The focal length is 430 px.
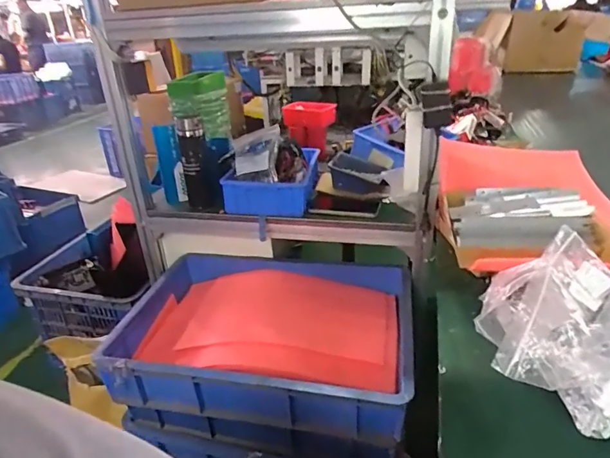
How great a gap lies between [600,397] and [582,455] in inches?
2.54

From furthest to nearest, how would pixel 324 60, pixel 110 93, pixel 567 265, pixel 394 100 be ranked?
pixel 324 60 → pixel 394 100 → pixel 110 93 → pixel 567 265

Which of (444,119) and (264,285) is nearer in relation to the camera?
(444,119)

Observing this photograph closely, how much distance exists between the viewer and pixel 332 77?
2.82 metres

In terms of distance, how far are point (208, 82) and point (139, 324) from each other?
0.66 m

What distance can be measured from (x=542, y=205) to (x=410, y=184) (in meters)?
0.25

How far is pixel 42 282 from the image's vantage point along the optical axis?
1.26m

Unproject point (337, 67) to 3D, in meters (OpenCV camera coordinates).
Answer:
(0.204, -1.013, 2.705)

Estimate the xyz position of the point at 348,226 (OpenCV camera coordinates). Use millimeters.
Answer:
(103, -5, 1016)

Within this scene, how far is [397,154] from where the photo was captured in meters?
1.14

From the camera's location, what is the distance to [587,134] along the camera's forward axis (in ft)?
5.98

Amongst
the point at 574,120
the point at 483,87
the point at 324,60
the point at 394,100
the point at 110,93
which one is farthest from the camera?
the point at 324,60

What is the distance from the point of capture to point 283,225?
1.03 meters

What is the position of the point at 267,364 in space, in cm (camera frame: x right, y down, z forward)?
(-7.2, 26.0, 82.6)

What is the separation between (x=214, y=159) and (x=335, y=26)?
1.488 ft

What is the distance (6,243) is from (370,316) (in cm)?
136.2

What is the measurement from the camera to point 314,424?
30.73 inches

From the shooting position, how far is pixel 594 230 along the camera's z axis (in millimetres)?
703

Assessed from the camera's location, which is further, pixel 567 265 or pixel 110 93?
pixel 110 93

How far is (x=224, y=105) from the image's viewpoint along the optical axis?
123.6cm

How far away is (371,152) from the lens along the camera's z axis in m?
1.17

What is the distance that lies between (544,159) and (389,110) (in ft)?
1.40
